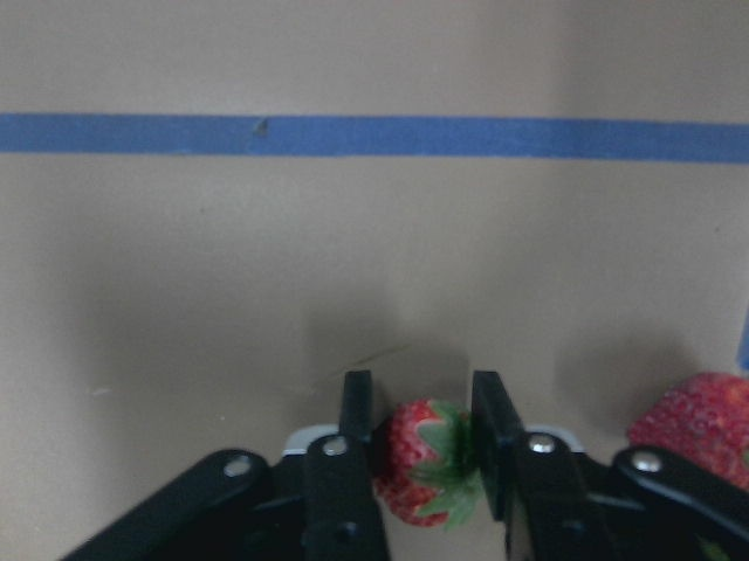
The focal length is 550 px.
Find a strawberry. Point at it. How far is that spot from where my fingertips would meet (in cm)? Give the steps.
Where the fingertips would meet: at (423, 411), depth ≈ 15.9 cm
Strawberry: at (427, 482), depth ≈ 13.6 cm
Ahead = object depth - fingertip depth = 13.6 - 15.9 = -2.3 cm
Right of the fingertips ≈ -0.1 cm
Down from the fingertips ≈ 1.2 cm
Distance = √(ahead² + right² + down²) = √((-2.3)² + (-0.1)² + 1.2²) = 2.6 cm
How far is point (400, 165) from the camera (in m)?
0.139
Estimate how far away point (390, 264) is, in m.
0.146
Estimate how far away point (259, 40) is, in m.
0.131
